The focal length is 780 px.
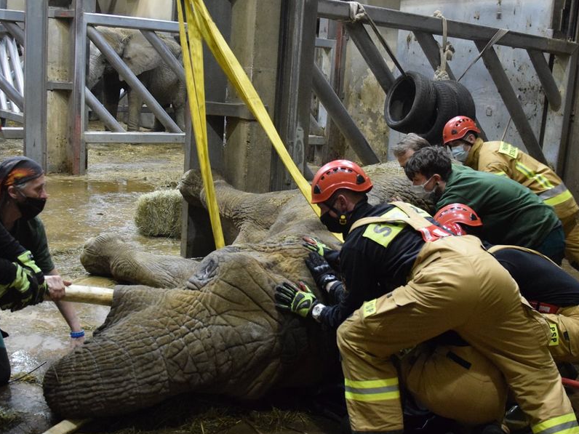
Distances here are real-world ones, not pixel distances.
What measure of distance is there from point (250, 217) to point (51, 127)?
619cm

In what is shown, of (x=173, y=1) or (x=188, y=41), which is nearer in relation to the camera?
(x=188, y=41)

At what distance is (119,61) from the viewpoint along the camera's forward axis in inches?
447

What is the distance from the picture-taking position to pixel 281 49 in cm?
675

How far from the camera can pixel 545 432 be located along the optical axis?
3.63 m

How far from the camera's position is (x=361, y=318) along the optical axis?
385 cm

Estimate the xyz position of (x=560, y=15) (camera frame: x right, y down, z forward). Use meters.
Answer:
(3.46, -2.57, 9.93)

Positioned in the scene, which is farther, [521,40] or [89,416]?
[521,40]

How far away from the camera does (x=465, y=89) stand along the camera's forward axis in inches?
312

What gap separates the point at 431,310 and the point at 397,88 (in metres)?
4.92

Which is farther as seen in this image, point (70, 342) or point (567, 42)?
point (567, 42)

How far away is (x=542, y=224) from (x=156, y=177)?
807 cm

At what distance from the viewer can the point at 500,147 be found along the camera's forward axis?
20.4 ft

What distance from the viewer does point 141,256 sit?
6398 millimetres

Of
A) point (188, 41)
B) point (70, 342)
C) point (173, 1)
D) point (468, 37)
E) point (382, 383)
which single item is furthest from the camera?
point (173, 1)

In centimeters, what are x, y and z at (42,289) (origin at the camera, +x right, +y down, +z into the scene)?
(-128, 38, 405)

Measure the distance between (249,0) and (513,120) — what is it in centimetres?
464

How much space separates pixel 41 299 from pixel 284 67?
343 centimetres

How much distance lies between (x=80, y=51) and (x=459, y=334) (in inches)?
346

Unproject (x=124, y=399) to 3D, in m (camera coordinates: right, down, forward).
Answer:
(-0.83, 0.92, 3.91)

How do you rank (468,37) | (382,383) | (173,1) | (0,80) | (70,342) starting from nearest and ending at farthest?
1. (382,383)
2. (70,342)
3. (468,37)
4. (0,80)
5. (173,1)

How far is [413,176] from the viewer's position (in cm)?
522

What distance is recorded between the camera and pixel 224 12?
22.2ft
